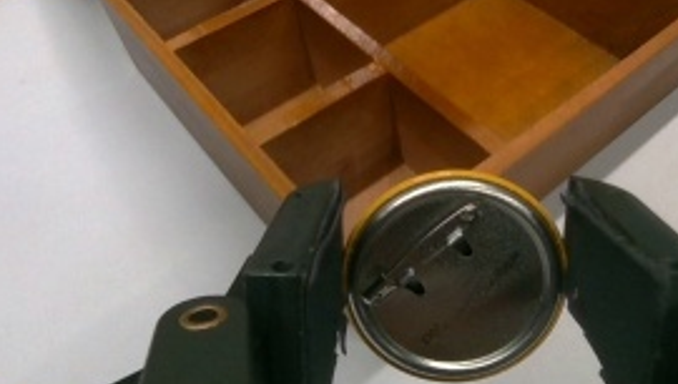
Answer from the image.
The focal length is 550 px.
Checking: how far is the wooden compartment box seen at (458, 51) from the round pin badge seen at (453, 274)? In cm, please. 20.7 centimetres.
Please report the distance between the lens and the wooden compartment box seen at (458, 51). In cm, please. 27.7 centimetres.
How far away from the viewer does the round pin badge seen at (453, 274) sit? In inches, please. 3.7 inches.
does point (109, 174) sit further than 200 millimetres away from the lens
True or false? True.
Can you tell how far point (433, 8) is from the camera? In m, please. 0.290 metres.
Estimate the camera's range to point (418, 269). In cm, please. 9.4 centimetres.
